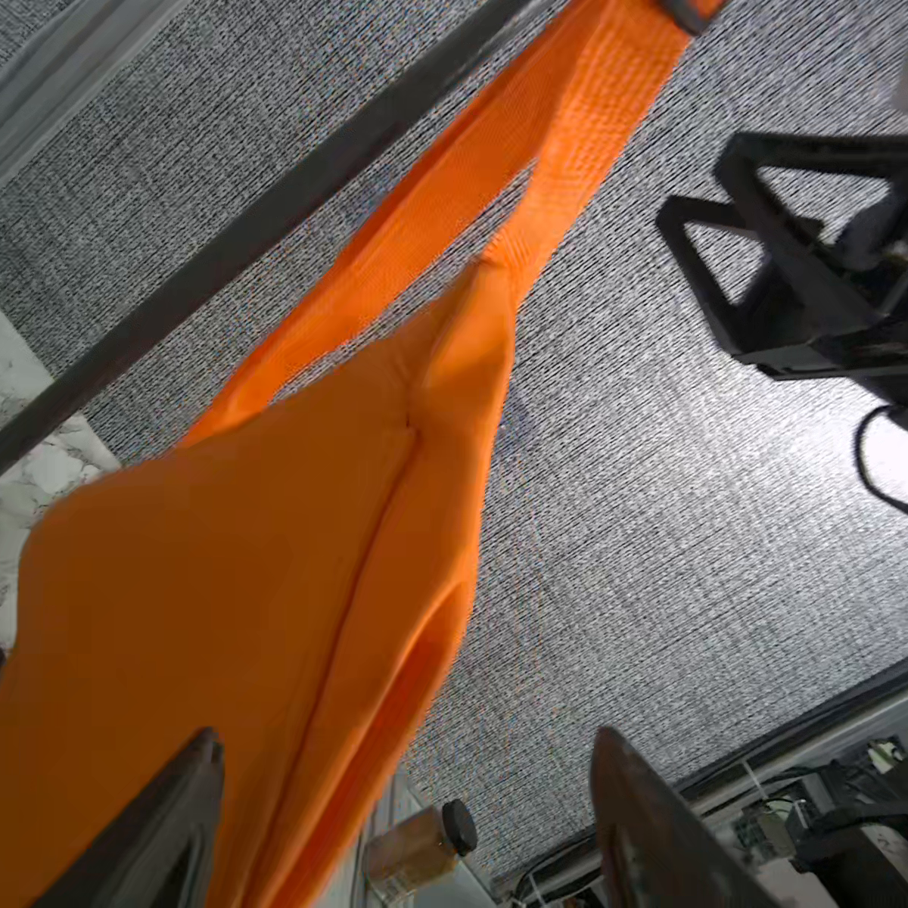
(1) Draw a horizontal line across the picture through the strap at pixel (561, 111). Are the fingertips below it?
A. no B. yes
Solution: B
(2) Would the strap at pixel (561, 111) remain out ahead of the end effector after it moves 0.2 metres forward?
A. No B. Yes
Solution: A
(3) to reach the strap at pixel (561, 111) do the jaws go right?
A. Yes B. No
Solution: A
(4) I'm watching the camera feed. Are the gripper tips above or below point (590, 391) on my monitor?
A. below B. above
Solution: A
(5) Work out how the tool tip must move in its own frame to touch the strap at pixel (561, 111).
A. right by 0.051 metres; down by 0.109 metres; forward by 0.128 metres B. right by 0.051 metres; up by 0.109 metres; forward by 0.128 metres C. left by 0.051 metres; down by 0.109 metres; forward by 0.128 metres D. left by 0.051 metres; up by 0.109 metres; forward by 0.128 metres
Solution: B
